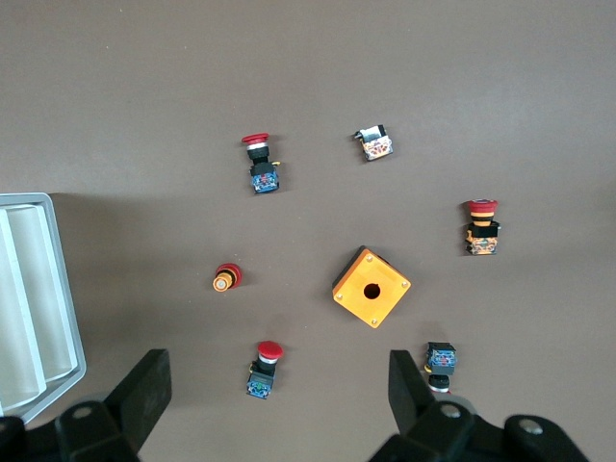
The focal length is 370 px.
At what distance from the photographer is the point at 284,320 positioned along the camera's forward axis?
558 millimetres

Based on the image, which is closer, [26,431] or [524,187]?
[26,431]

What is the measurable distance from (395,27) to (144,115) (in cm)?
36.2

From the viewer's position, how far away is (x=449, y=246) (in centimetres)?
53.6

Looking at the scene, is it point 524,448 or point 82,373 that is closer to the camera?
point 524,448

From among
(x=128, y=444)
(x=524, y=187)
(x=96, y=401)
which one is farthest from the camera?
(x=524, y=187)

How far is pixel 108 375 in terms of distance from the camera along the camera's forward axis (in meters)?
0.58

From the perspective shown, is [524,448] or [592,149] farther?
[592,149]

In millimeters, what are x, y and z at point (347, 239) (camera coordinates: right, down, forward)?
(53, 6, 537)

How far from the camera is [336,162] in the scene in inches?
20.52

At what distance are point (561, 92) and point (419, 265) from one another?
30.2 cm

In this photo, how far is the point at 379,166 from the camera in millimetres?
521

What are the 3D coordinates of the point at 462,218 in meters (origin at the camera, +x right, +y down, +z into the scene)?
(0.216, -0.024, 0.529)

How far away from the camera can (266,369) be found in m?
0.55

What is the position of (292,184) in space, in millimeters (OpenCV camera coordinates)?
(-26, -72, 527)

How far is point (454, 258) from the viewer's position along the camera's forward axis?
0.54 m

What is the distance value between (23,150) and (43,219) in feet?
0.35

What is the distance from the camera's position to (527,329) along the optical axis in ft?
1.81

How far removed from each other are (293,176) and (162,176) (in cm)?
18.7

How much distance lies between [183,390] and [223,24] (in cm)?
53.8

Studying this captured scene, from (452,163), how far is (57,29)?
0.57 metres

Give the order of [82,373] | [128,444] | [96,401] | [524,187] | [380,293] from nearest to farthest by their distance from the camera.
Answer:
[128,444]
[96,401]
[380,293]
[524,187]
[82,373]

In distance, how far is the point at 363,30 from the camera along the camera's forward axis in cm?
49.4
